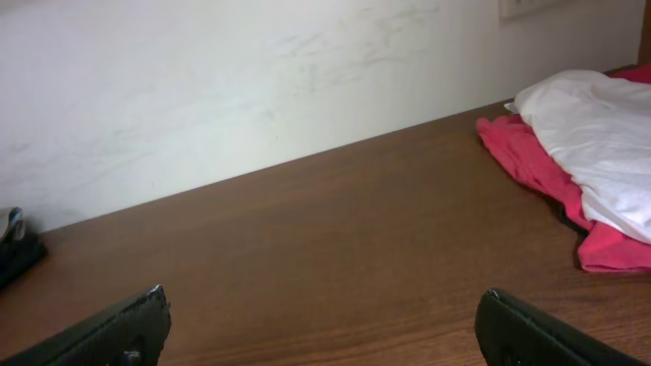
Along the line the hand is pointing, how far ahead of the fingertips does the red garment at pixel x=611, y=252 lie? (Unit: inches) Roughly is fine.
About 6 in
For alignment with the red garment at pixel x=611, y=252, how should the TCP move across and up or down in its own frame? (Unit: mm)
Right 236 mm, down 93 mm
